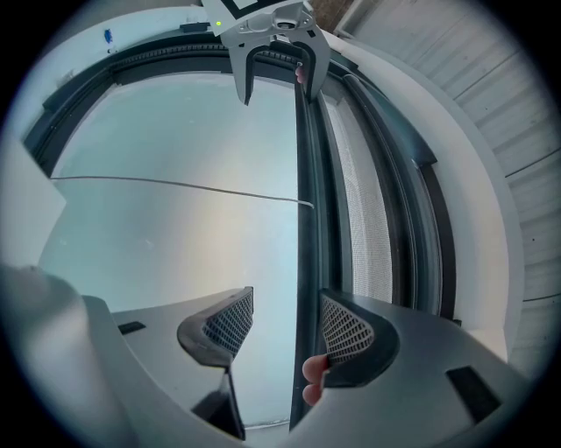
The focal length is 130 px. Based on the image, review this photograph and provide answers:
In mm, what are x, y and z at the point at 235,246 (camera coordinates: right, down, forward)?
(-56, 26, 150)

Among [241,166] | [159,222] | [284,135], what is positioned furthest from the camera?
[284,135]

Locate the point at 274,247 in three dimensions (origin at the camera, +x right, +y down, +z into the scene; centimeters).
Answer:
(-1.0, 2.9, 16.5)

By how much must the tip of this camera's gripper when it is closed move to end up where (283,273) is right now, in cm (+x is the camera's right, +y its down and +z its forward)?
(0.8, 0.9, 5.4)

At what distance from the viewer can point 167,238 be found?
0.410 ft

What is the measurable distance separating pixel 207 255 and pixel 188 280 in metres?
0.037

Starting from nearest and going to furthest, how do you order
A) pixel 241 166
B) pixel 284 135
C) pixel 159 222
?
pixel 159 222
pixel 241 166
pixel 284 135

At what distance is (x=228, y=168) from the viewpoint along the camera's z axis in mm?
168

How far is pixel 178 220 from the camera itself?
13.4cm

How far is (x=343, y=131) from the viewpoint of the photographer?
270mm

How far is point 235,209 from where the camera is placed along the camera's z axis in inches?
6.29

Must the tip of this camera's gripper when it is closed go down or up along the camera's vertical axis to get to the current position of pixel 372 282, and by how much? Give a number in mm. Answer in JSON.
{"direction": "down", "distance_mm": 39}

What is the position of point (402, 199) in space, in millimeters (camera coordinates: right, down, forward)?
(152, -32, 132)

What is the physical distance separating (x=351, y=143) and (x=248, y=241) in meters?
0.291

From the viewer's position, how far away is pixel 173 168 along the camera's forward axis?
0.143 metres

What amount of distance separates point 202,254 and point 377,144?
29.5cm

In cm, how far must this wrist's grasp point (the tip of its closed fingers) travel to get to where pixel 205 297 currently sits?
9.3

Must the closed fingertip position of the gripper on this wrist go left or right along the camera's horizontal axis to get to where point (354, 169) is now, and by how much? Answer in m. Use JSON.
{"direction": "right", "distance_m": 0.154}

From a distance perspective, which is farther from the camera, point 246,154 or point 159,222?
point 246,154

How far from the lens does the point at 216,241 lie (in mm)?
144

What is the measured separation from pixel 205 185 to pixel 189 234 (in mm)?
65

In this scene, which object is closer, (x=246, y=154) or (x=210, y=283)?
(x=210, y=283)

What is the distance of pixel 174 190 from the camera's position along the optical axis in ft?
0.454

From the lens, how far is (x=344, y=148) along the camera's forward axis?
0.845ft

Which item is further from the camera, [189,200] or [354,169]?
[354,169]

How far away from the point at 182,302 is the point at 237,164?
7.55 inches

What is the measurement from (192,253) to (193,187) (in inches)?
3.23
